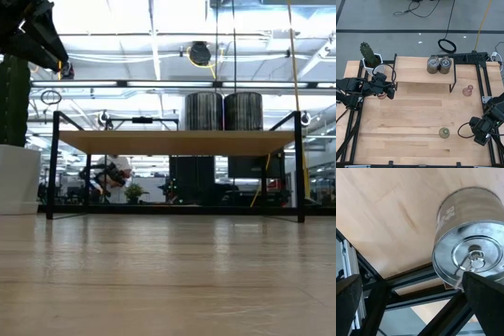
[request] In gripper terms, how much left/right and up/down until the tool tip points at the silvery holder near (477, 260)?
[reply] 5.6 cm right; 0.5 cm up
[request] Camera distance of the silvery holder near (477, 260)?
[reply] roughly 12.5 cm
